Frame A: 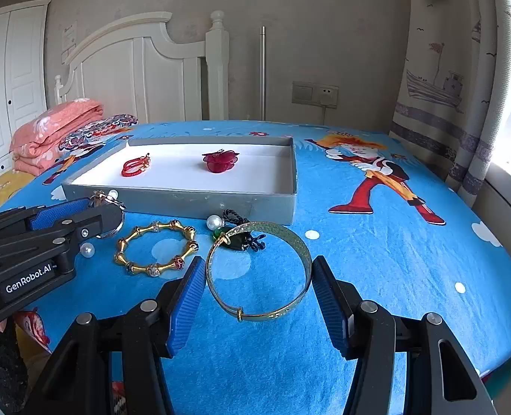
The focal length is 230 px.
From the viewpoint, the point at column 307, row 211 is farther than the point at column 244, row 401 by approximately 14.1 cm.
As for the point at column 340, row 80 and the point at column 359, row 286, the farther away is the point at column 340, row 80.
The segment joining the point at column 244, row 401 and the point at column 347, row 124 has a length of 88.8 cm.
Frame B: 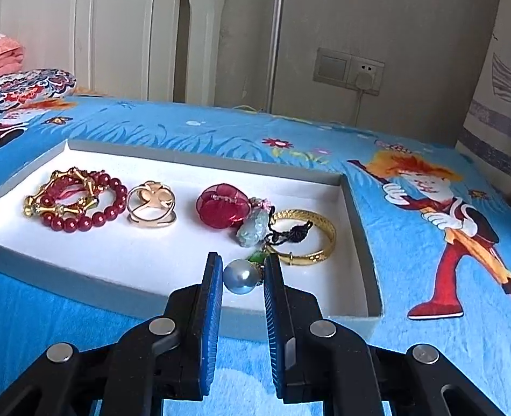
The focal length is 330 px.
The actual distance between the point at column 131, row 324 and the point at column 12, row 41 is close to 127.6 cm.
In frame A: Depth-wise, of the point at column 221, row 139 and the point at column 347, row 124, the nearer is the point at column 221, row 139.
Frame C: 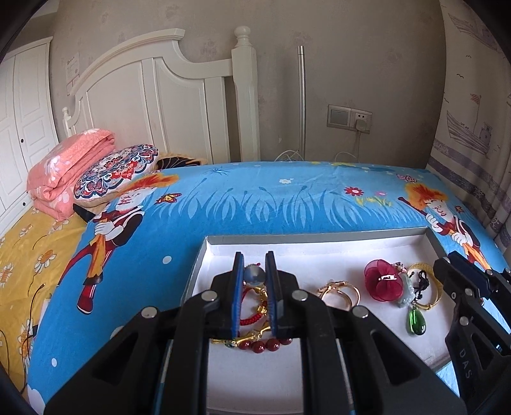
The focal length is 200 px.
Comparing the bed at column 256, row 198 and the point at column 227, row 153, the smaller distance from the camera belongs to the bed at column 256, row 198.
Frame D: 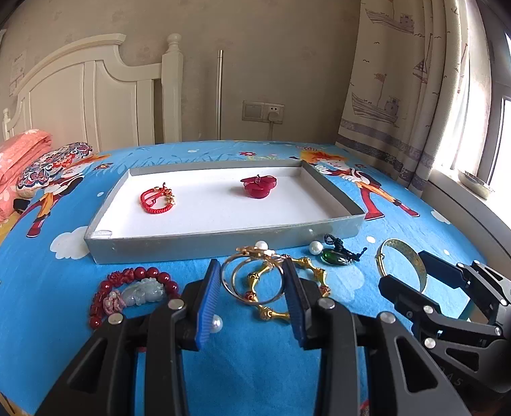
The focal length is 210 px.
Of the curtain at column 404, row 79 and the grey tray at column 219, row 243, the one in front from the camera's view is the grey tray.
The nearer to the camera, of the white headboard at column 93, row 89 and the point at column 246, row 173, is the point at column 246, row 173.
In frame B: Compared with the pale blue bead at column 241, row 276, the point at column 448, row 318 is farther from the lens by 7.9 cm.
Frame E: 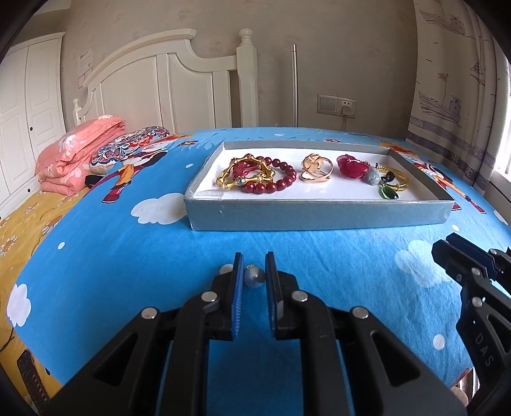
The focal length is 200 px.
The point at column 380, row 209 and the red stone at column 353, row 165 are 10.2 cm apart.
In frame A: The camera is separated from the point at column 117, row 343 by 5.6 cm.
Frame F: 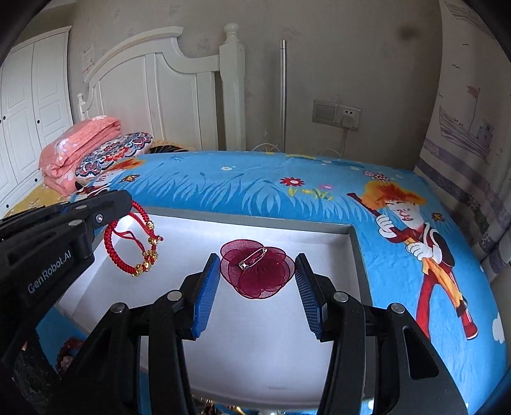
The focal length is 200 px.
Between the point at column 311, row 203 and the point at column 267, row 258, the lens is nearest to the point at column 267, row 258.
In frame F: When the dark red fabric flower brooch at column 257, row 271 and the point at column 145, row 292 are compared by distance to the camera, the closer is the dark red fabric flower brooch at column 257, row 271.
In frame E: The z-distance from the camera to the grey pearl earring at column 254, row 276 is 11.4 cm.
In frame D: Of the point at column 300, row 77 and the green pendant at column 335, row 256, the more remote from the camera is the point at column 300, row 77.
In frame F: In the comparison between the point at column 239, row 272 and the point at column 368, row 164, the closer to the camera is the point at column 239, row 272.
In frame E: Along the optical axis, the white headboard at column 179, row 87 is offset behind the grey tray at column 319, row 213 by 61.9 cm.
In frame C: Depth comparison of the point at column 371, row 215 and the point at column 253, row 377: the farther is the point at column 371, row 215.
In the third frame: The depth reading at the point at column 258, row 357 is 12.8 cm.
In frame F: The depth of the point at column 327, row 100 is 58.4 cm.
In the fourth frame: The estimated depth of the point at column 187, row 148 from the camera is 46.5 cm.
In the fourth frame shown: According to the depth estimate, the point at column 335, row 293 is 15.8 cm from the camera.
